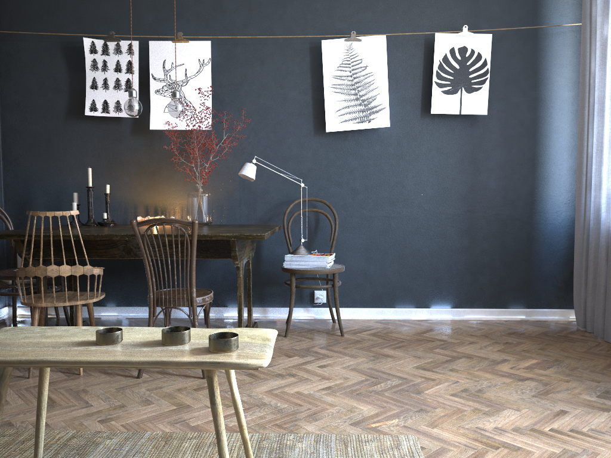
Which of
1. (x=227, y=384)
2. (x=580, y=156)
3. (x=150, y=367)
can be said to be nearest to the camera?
(x=150, y=367)

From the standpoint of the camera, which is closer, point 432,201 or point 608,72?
point 608,72

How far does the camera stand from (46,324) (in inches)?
128

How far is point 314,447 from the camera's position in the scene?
6.30 ft

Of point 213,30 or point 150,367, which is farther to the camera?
point 213,30

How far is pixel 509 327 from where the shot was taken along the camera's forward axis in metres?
3.75

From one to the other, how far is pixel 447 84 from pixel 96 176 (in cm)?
271

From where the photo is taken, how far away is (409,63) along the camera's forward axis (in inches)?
154

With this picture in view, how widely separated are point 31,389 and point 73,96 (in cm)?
238

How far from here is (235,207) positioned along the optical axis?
4029 mm

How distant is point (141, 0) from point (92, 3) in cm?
37

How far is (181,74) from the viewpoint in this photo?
3.88 m

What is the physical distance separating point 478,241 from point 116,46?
3.05 meters

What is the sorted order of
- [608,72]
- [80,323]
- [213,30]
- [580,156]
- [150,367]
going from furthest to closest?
[213,30], [580,156], [608,72], [80,323], [150,367]

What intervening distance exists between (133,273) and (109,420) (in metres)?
2.04

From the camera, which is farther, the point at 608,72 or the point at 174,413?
the point at 608,72

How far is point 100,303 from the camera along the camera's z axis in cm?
412

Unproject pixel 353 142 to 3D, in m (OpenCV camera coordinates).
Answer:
(0.36, -0.71, 3.96)

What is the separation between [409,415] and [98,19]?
3562 mm

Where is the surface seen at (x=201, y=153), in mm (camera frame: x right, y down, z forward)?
(-735, -596, 3756)

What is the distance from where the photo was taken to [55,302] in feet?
8.92

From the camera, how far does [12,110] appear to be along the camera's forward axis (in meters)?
4.04

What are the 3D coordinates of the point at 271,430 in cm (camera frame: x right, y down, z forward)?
(-13, 76, 207)
